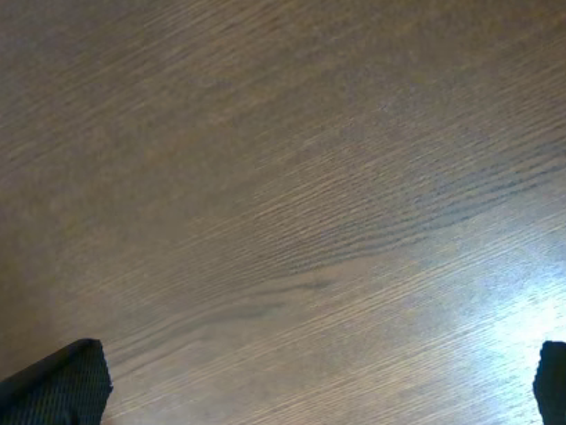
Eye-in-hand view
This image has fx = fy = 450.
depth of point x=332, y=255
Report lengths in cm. 31.4cm
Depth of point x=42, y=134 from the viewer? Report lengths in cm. 32.3cm
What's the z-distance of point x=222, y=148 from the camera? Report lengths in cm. 31.0cm
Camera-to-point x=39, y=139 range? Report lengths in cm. 32.4cm
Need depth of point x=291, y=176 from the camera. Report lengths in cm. 30.8cm
